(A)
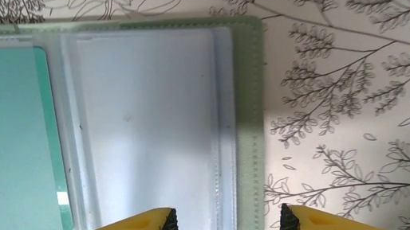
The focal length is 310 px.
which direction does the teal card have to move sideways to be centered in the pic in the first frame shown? right
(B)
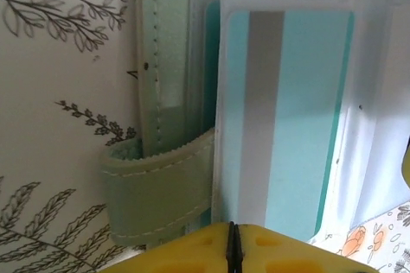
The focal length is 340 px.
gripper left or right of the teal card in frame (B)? left
